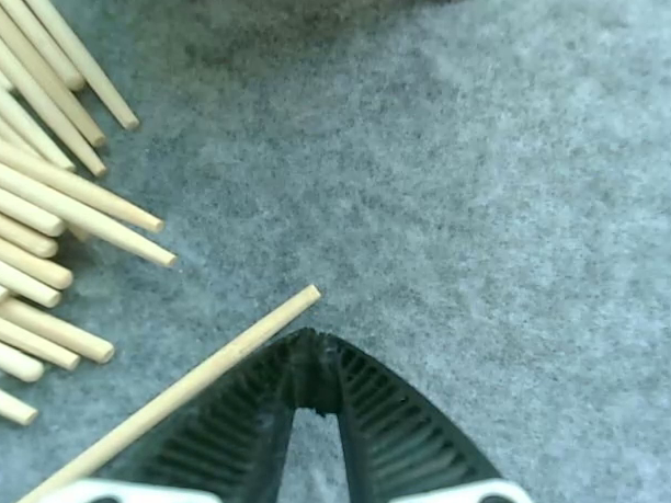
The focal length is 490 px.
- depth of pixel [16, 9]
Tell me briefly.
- Pixel [16, 9] appears at a camera distance of 15.1 cm.
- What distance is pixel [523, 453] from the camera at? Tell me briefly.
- Pixel [523, 453] has a depth from the camera of 13.5 cm.
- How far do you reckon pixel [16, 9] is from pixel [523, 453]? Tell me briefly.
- The distance separating pixel [16, 9] and pixel [523, 453] is roughly 19.7 cm.
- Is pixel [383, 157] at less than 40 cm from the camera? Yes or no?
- yes
